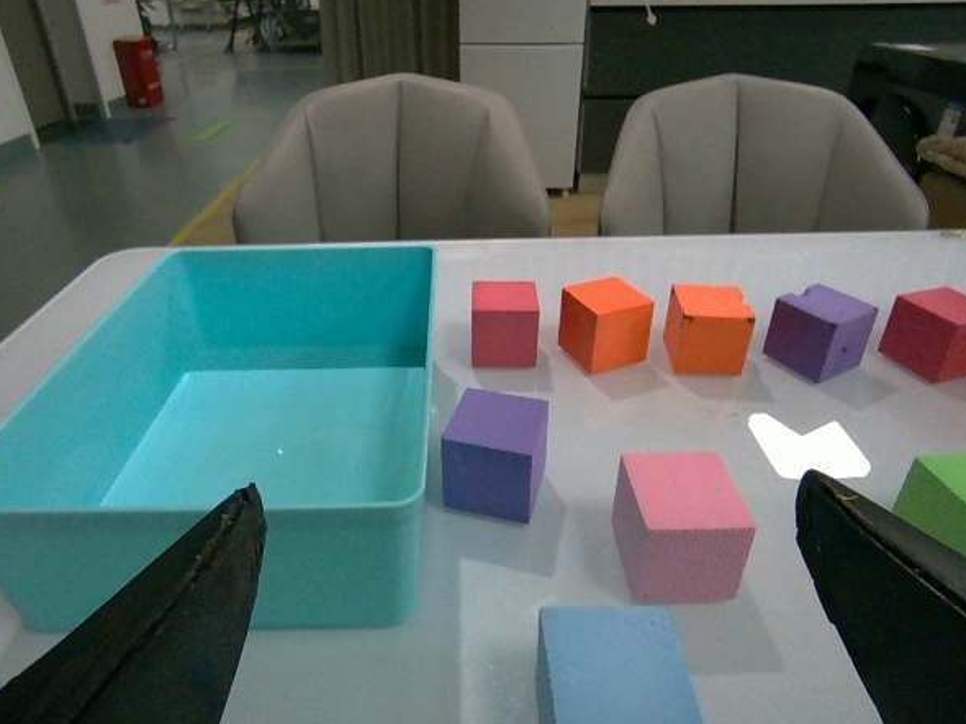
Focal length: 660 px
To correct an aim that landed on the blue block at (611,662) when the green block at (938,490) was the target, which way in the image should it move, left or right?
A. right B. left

A

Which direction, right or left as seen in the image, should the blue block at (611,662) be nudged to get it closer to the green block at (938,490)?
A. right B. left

A

